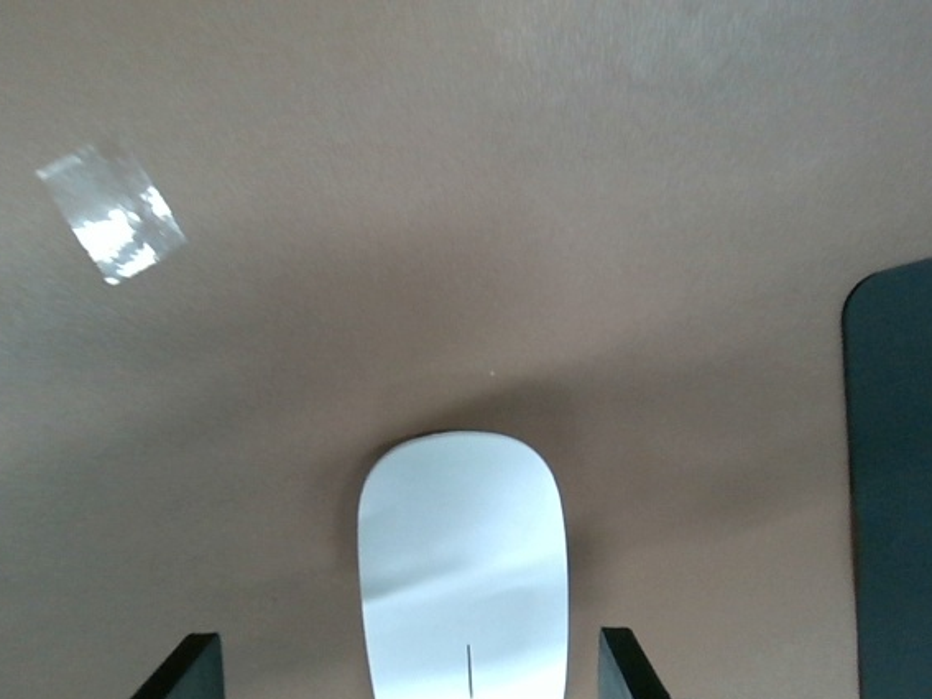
The side-to-side move that centers the gripper on the mouse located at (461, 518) is 1.2 cm to the right.
Moving straight along its axis, the tool tip reaches the level of the mouse after 1.6 cm.
In the gripper frame, the vertical correction needed to align with the mouse is 2.8 cm up.
